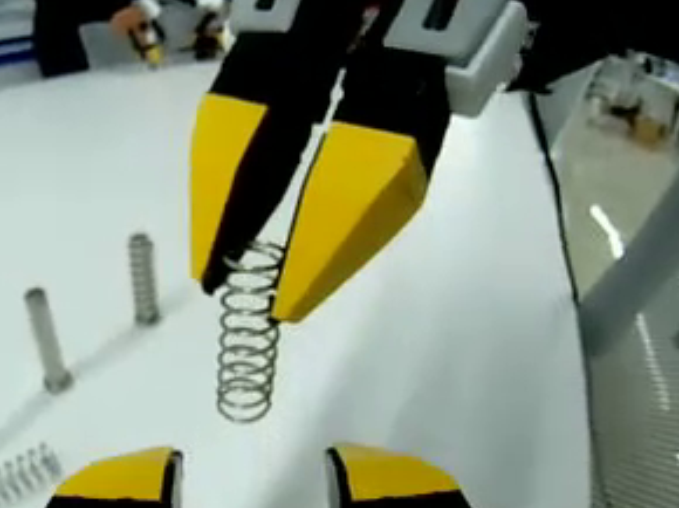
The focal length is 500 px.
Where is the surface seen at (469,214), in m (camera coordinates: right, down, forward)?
(0.133, -0.038, 0.494)

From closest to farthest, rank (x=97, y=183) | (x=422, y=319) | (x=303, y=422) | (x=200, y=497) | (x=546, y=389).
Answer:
(x=200, y=497) → (x=303, y=422) → (x=546, y=389) → (x=422, y=319) → (x=97, y=183)

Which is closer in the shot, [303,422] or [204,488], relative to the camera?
[204,488]

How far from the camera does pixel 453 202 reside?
0.52 meters

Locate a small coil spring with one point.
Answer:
(247,333)

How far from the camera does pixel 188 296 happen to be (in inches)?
12.56

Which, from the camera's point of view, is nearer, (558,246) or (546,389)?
(546,389)

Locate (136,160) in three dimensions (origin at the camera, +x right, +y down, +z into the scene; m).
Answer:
(-0.242, -0.113, 0.555)

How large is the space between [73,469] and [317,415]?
0.12 meters

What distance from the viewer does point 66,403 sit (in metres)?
0.22

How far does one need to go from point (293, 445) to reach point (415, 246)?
0.767 ft

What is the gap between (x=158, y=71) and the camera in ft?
4.05

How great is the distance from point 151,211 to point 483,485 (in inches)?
14.08

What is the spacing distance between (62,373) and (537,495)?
24.4 centimetres

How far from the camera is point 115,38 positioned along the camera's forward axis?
1309mm

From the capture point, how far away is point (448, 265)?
15.48 inches

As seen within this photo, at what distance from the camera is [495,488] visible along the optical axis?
208 mm

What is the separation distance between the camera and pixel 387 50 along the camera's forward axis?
11.0cm
